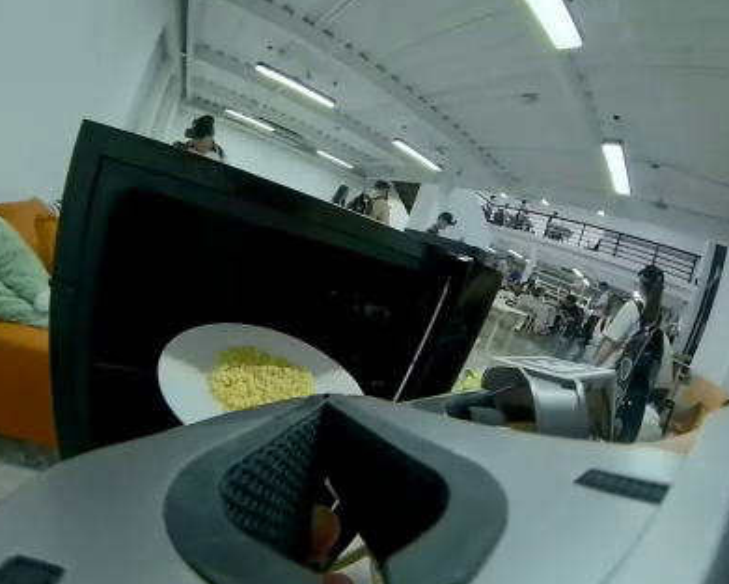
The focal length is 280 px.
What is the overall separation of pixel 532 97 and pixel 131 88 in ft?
12.56

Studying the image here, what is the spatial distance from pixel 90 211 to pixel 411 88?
3756 millimetres

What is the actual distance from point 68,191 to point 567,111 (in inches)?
137.74

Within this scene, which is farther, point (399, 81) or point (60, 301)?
point (399, 81)

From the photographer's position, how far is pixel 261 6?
5.858 ft

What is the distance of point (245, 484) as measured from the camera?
6.4 cm

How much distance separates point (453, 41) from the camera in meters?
1.90

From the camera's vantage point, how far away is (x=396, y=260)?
0.947 ft

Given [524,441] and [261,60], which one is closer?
[524,441]

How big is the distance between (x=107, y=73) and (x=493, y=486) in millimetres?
2513

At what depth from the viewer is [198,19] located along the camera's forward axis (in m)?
2.00

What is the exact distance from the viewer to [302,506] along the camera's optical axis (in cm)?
9.2

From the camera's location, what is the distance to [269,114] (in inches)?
156.84

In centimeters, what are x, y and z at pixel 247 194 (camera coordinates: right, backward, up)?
(-8.3, -18.1, 6.9)

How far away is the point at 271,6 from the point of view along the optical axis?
1.82 m

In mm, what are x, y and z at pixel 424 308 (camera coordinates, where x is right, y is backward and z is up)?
(73, -345, -21)
